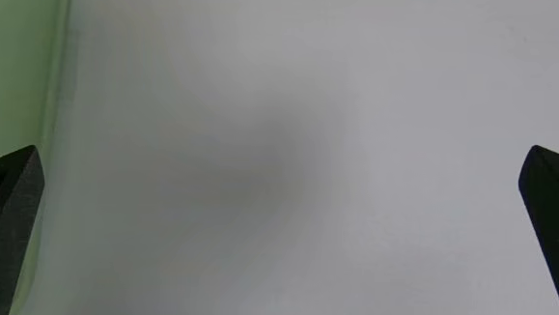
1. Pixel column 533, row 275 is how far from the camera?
~10.5in
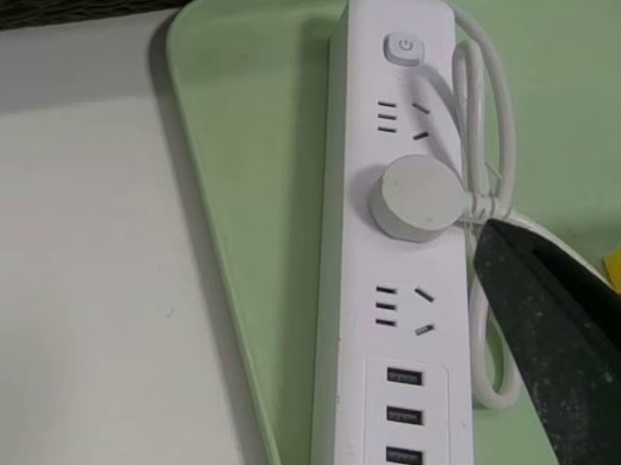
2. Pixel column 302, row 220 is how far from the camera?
~13.0in
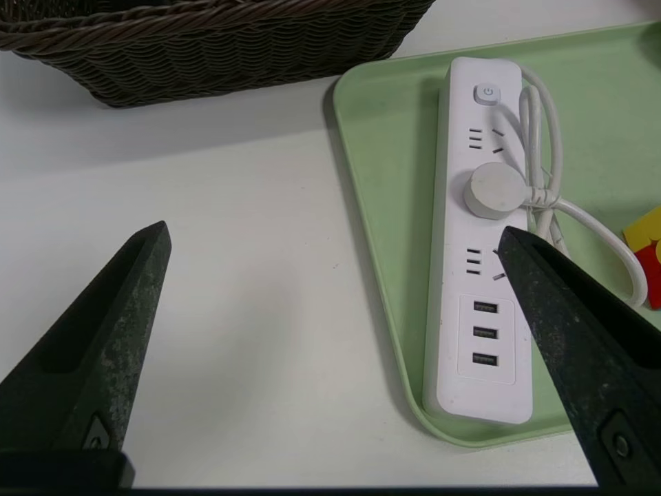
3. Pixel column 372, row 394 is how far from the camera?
~10.1in
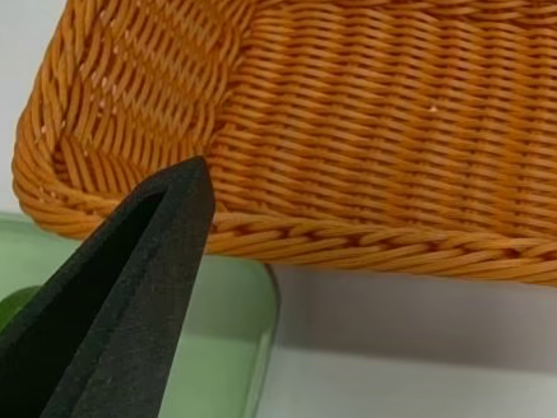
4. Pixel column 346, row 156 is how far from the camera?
~14.7in
